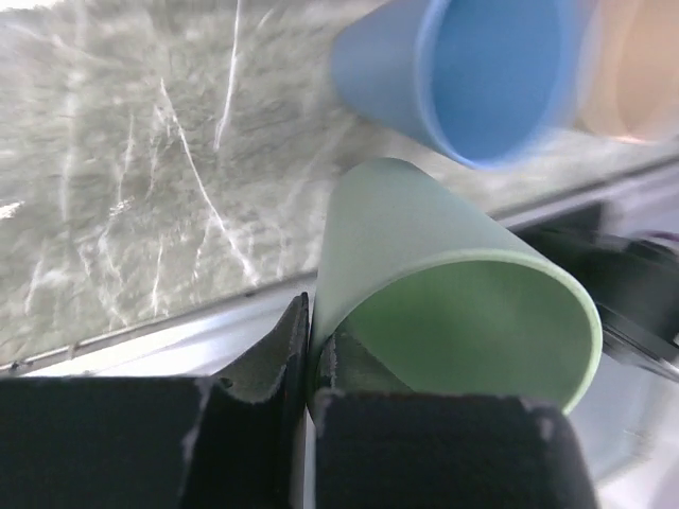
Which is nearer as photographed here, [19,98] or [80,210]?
[19,98]

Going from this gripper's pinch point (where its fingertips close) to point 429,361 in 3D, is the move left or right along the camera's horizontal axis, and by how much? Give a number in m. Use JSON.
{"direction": "right", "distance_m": 0.044}

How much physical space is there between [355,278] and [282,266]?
0.207 metres

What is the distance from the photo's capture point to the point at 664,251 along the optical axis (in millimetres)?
297

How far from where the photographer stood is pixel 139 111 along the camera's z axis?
0.782 feet

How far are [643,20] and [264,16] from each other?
0.220m

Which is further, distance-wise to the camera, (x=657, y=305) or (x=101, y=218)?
(x=657, y=305)

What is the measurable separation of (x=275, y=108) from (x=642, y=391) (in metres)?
0.718

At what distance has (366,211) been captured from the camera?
15.5cm

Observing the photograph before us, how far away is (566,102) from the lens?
19.7cm

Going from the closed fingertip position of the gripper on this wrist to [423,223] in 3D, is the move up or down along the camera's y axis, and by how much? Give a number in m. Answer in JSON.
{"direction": "up", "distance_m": 0.028}

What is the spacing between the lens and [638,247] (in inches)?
12.00

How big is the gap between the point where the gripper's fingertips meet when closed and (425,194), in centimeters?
5.6

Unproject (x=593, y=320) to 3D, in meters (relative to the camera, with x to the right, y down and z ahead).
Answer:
(0.071, 0.018, 0.114)

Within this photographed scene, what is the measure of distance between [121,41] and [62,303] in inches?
6.39

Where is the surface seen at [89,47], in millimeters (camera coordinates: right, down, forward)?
(-132, -112, 218)

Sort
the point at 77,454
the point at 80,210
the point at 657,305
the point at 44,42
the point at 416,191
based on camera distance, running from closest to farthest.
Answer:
the point at 77,454, the point at 416,191, the point at 44,42, the point at 80,210, the point at 657,305

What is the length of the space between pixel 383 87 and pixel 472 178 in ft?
0.598

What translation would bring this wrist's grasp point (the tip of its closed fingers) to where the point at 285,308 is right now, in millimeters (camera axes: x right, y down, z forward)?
(-35, 22, 178)

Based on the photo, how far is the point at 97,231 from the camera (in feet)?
0.832

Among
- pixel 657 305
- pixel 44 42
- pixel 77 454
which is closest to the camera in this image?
pixel 77 454

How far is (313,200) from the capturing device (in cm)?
30.4

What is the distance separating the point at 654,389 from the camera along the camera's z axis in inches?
26.12

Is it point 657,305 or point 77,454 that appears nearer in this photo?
point 77,454

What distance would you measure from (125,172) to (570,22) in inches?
9.66

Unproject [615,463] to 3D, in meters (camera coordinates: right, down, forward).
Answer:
(0.489, 0.364, 0.723)

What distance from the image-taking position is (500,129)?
209mm
